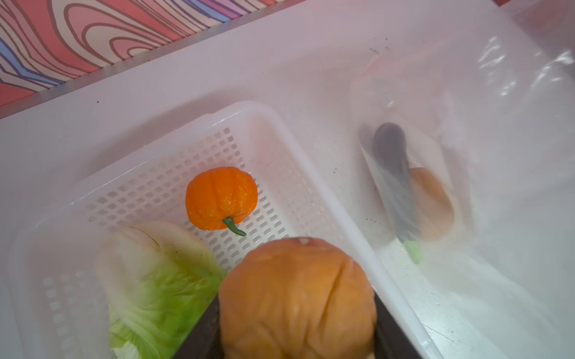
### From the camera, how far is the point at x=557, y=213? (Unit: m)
Maybe 0.348 m.

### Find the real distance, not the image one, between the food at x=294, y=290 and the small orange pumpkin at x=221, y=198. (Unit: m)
Approximately 0.202 m.

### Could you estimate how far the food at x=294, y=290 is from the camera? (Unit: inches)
Looks like 2.7 in.

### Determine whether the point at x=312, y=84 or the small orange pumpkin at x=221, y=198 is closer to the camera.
Closer: the small orange pumpkin at x=221, y=198

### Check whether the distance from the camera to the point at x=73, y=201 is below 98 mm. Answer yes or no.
no

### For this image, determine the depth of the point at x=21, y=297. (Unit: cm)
Maybe 21.2 cm.

